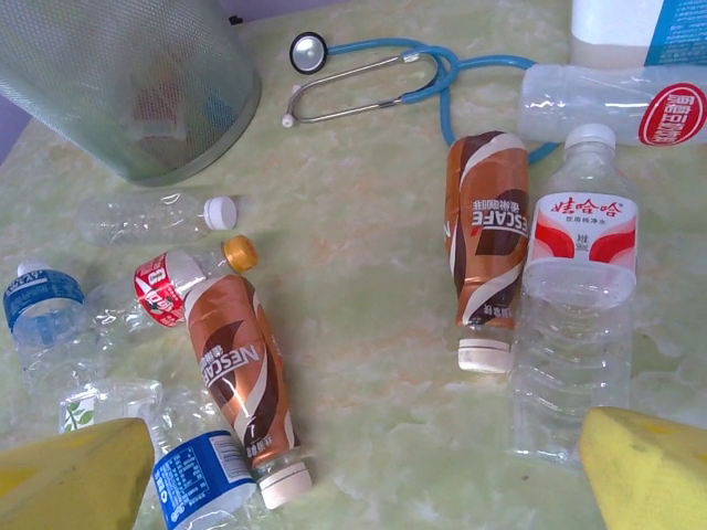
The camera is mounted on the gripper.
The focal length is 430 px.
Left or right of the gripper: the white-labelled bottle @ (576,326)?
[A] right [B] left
A

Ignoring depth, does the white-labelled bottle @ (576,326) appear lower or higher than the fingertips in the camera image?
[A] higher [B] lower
A

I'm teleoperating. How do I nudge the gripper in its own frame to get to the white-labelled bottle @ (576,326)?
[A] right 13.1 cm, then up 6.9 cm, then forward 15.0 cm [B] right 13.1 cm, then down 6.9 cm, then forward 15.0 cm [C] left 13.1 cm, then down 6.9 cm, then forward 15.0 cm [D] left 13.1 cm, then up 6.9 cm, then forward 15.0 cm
B

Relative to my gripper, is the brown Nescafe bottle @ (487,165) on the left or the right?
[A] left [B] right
B

